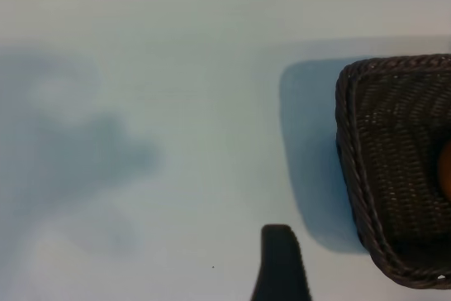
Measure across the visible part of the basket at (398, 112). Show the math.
Actual size ≈ 21.7 cm
Edge pixels: (398, 57), (398, 283)
Size in pixels = 283 - 57 = 226 px
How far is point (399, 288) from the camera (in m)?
0.404
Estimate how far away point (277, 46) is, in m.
0.526
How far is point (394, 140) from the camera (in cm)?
47.9
